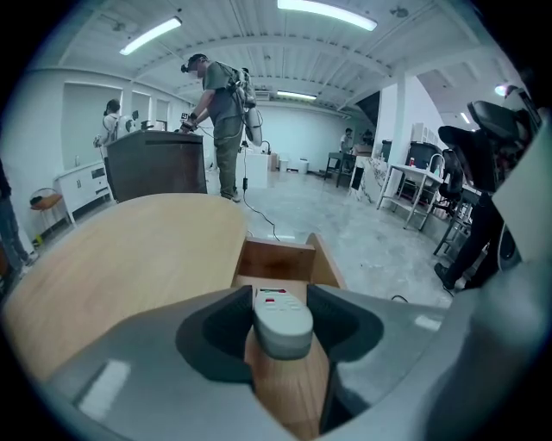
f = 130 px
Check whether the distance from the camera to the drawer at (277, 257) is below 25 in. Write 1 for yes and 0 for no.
1
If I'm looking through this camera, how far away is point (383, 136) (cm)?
Around 210.8 cm
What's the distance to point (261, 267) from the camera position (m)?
Around 0.273 m
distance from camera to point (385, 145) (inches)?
Around 78.2 in
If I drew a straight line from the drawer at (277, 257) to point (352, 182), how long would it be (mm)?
Around 2694 mm
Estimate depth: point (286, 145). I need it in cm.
Around 446.2 cm
